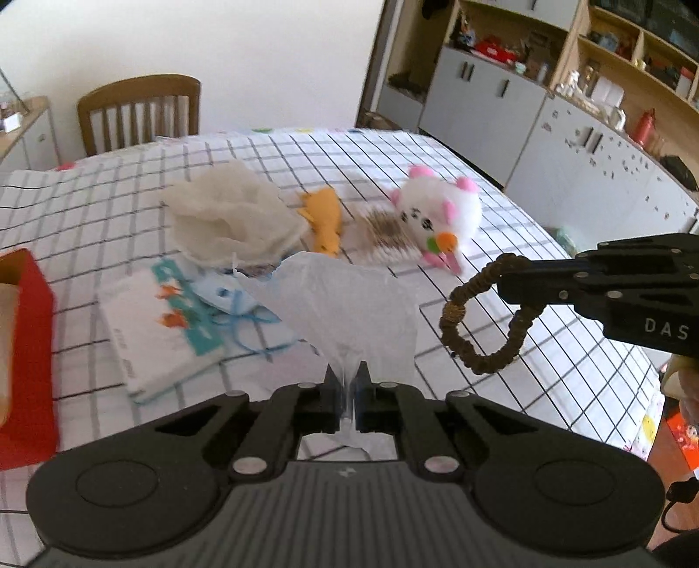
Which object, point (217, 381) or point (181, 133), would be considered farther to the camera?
point (181, 133)

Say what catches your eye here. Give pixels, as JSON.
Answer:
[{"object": "thin white sheet", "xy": [350, 302]}]

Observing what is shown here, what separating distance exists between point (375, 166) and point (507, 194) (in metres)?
1.904

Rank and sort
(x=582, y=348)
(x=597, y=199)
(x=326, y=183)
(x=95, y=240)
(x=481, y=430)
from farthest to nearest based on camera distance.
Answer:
1. (x=597, y=199)
2. (x=326, y=183)
3. (x=582, y=348)
4. (x=95, y=240)
5. (x=481, y=430)

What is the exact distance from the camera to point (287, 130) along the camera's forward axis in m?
0.560

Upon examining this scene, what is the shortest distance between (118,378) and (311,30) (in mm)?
1291

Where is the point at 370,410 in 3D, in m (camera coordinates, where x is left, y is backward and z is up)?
(-0.008, -0.099, -0.037)

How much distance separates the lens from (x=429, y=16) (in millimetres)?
2128

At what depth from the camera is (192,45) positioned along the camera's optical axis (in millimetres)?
784

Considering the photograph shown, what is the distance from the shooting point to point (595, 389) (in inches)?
11.13

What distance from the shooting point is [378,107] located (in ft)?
9.392

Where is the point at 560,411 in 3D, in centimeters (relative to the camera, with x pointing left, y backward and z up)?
(-21.4, -26.0, -12.0)

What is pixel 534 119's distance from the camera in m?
1.628

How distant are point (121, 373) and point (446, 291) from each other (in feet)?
1.063

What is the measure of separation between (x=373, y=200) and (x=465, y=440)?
407 mm

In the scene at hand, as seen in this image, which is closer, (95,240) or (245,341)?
(245,341)

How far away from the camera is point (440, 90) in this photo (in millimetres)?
2166

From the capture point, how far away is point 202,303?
27.0cm
